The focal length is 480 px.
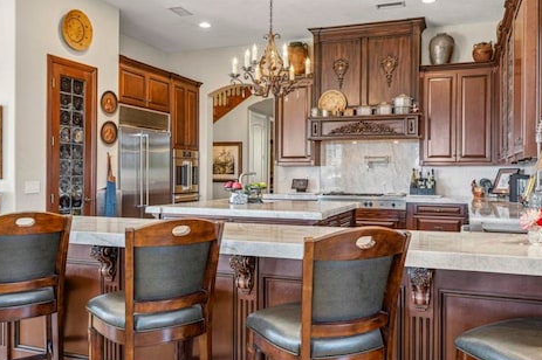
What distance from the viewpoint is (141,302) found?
5.99ft

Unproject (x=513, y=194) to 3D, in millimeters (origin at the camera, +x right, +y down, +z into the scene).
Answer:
(2466, 149, 4884)

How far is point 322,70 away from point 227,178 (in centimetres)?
406

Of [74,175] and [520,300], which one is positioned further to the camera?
[74,175]

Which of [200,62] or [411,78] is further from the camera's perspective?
[200,62]

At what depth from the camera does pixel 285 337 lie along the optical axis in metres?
1.64

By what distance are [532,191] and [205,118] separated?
4.90 m

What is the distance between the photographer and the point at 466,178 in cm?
601

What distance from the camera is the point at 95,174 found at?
521 cm

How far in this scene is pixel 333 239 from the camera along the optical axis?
1501mm

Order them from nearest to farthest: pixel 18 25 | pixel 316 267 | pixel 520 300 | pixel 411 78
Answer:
1. pixel 316 267
2. pixel 520 300
3. pixel 18 25
4. pixel 411 78

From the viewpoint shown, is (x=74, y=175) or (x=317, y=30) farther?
(x=317, y=30)

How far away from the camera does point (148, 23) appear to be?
606cm

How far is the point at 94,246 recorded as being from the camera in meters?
2.45

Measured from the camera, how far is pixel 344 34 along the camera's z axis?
240 inches

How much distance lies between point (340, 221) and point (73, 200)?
2.71 metres

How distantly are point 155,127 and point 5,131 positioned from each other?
2248 mm

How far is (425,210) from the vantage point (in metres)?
5.58

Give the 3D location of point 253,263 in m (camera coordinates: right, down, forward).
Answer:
(-0.08, 0.39, 2.25)

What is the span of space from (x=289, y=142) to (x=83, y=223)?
4.06 m

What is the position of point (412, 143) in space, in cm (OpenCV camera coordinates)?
(184, -48, 622)

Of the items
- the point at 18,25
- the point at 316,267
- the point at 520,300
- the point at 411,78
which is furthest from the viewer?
the point at 411,78

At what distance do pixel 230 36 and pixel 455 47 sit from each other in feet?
9.71
